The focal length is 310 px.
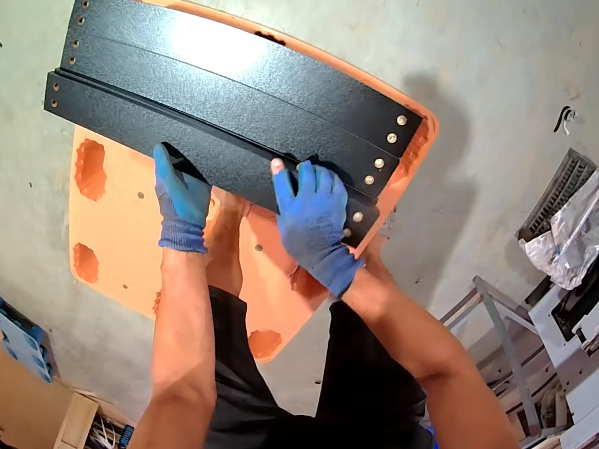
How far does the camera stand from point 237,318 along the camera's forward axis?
513 mm

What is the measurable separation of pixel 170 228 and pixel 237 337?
236mm

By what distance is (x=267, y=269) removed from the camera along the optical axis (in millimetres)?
985

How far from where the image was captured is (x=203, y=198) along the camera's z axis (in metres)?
0.437

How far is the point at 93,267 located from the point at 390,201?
1.129m

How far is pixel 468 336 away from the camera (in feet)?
5.131

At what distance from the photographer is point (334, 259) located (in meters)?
0.413

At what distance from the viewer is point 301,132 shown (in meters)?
0.447

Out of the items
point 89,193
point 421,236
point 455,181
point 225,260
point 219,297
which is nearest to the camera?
point 219,297

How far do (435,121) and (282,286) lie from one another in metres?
0.707

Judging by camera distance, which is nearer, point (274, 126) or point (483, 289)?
point (274, 126)

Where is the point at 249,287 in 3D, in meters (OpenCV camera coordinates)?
(-0.167, 0.217, 1.023)

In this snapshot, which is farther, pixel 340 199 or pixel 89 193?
pixel 89 193

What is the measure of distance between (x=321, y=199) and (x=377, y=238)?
674mm

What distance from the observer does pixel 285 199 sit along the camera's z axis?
41.6 cm

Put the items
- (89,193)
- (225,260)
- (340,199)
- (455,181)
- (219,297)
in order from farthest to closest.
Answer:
(455,181)
(89,193)
(225,260)
(219,297)
(340,199)

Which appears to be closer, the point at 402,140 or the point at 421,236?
the point at 402,140

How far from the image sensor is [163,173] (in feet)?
1.237

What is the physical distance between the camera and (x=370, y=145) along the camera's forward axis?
46.6 cm

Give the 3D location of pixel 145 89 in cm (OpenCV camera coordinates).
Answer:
(-23.4, -20.9, 39.9)

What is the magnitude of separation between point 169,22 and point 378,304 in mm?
495

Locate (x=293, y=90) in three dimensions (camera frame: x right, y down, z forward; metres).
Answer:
(-0.005, -0.192, 0.411)

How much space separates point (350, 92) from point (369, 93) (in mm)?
29
